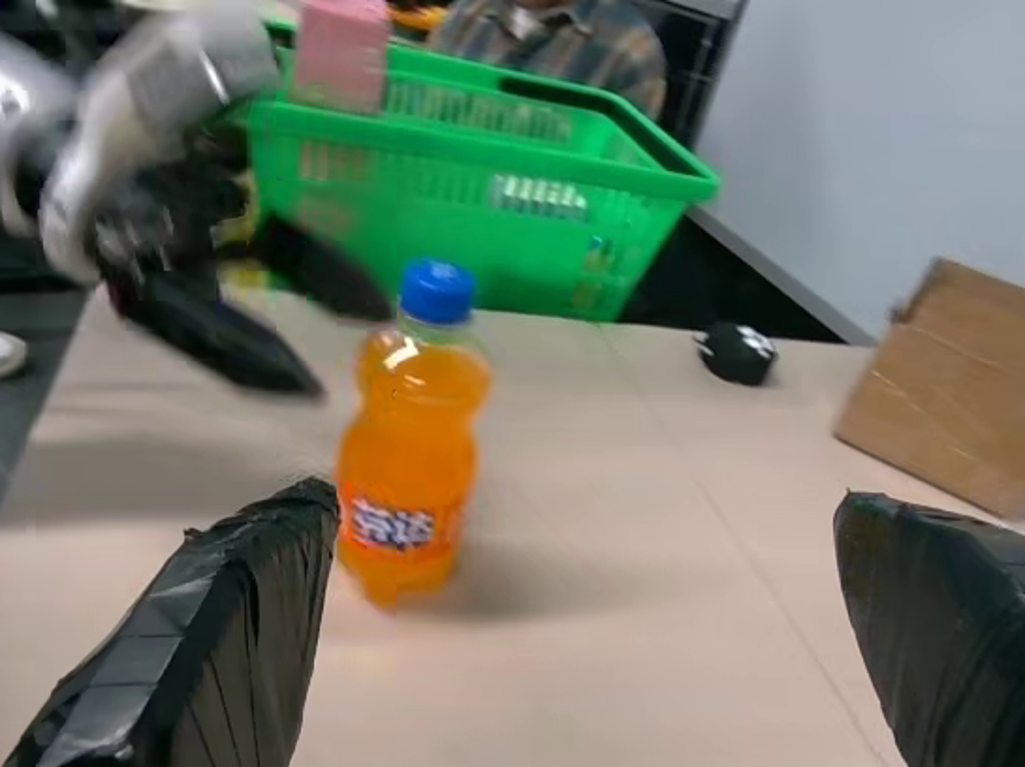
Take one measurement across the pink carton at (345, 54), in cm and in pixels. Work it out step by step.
Real size: about 6.6 cm
Opposite edges: (297, 51), (385, 57)
Apparent size = sqrt((385 - 297)^2 + (57 - 51)^2) = 88 px
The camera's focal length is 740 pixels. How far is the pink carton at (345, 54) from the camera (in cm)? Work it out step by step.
Depth = focal length * real size / apparent size = 740 * 6.6 / 88 = 55.5 cm
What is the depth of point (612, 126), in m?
0.798
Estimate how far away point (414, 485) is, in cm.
31.4
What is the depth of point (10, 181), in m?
0.280
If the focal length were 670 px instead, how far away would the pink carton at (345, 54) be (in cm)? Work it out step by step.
Depth = focal length * real size / apparent size = 670 * 6.6 / 88 = 50.2 cm
